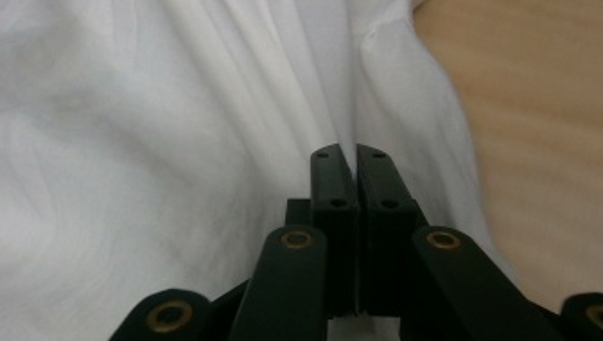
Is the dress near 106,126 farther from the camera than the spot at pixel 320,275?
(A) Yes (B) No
(A) Yes
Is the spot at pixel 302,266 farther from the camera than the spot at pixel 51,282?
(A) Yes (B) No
(B) No
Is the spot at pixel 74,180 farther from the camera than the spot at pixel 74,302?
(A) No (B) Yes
(B) Yes
